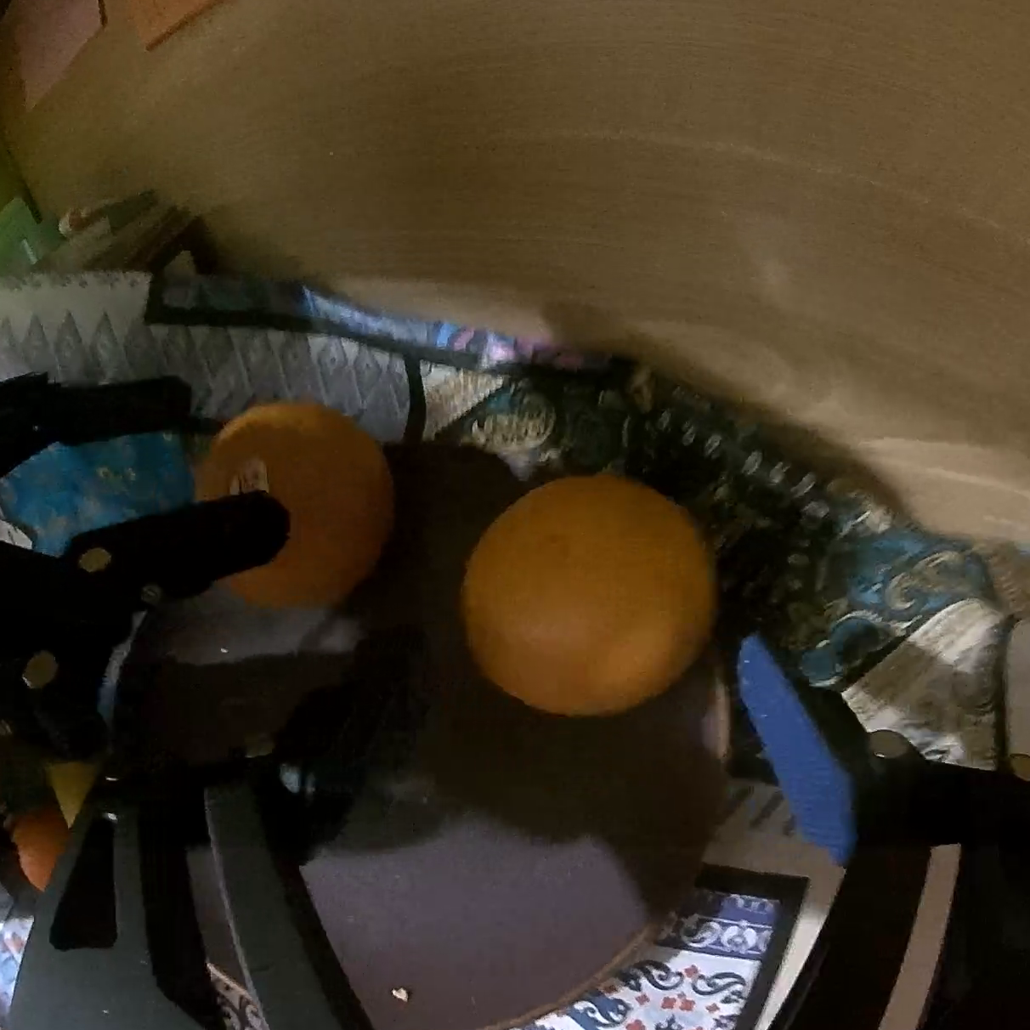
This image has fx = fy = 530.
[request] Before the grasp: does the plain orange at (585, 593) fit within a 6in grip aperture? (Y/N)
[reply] Y.
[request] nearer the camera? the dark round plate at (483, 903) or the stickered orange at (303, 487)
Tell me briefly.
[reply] The dark round plate is closest.
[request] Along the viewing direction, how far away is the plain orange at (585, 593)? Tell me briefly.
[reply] Its depth is about 4.4in.
